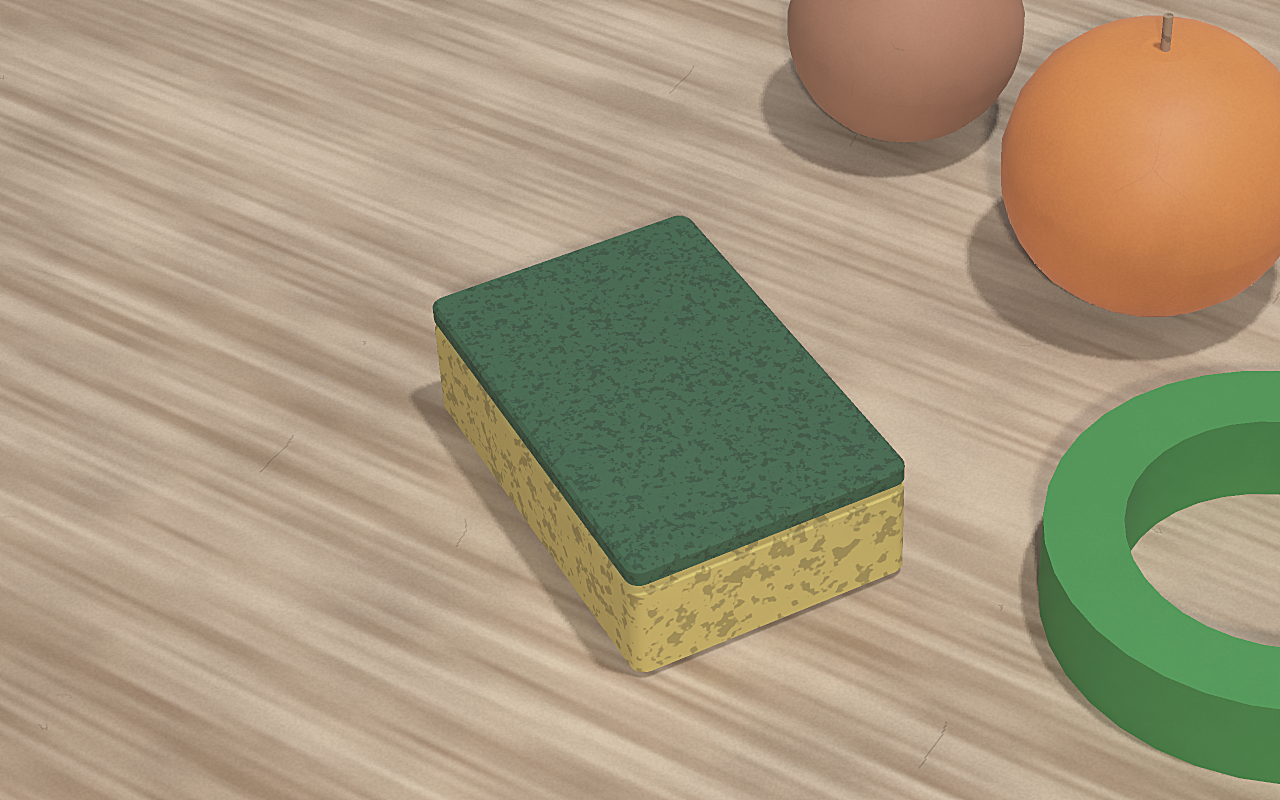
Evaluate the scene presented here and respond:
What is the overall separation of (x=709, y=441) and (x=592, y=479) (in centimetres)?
3.0

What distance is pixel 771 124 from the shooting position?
2.758 ft

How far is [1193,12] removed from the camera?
87.5 cm

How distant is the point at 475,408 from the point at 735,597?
9.1 centimetres

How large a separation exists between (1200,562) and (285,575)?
0.729ft

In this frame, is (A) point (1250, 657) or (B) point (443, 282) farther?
(B) point (443, 282)

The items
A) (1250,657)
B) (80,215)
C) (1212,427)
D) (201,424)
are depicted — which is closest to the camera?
(1250,657)

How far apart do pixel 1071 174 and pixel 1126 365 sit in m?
0.058

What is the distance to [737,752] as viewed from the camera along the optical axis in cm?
65.9

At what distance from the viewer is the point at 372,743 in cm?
66.6

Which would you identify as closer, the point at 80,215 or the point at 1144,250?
the point at 1144,250

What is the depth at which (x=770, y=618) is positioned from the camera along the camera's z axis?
686mm

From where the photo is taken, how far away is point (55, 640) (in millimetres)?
695

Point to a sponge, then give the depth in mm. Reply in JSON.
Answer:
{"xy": [669, 440], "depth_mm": 687}

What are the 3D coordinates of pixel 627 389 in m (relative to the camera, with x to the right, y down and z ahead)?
(-0.003, -0.003, 0.701)

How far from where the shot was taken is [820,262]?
792 mm

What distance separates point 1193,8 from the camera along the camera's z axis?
2.874 feet

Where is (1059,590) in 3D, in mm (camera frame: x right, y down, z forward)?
(96, 44, 664)
